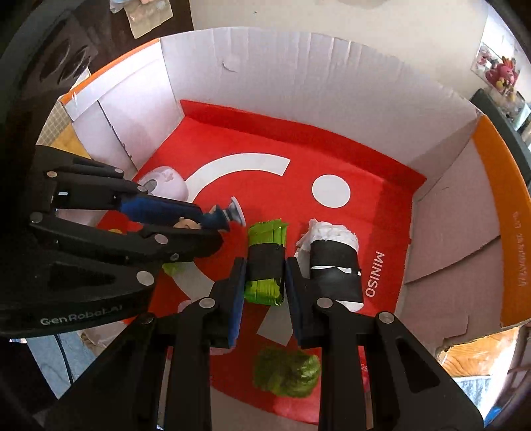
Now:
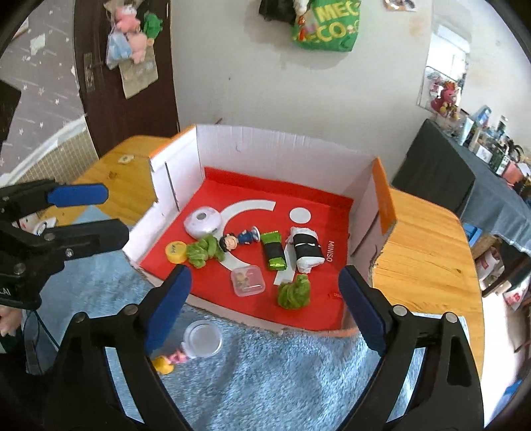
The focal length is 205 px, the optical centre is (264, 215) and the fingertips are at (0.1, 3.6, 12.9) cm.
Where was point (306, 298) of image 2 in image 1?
[306, 394]
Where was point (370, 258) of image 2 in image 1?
[446, 331]
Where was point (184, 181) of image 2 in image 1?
[141, 125]
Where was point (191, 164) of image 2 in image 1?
[156, 98]
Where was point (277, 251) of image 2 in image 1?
[273, 264]
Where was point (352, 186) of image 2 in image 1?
[429, 156]
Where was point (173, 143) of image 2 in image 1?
[113, 68]
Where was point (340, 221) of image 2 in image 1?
[397, 214]
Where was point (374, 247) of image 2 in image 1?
[464, 320]
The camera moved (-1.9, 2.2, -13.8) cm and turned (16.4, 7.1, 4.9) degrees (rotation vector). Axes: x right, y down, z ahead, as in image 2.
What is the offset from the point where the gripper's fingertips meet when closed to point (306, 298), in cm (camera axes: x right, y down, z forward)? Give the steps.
In image 1: (306, 394)
Lens distortion: too large to triangulate
Depth by eye ≈ 19.1 cm
Right of the camera ≈ 4.2 cm
Down from the camera ≈ 8.4 cm
From the fingertips = (right, down, depth) − fingertips = (4.2, 8.4, 19.1) − (0.1, 3.6, 12.9) = (4.1, 4.8, 6.2) cm
If I closed now, would that point be between the fingertips? no
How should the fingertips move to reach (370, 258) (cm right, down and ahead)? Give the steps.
In image 1: (446, 331)
Lens distortion: too large to triangulate
Depth by eye ≈ 18.7 cm
Right of the camera ≈ 10.8 cm
Down from the camera ≈ 4.4 cm
From the fingertips = (right, down, depth) − fingertips = (10.8, 4.4, 18.7) − (0.1, 3.6, 12.9) = (10.7, 0.8, 5.8) cm
If I closed now, would that point be between the fingertips? no
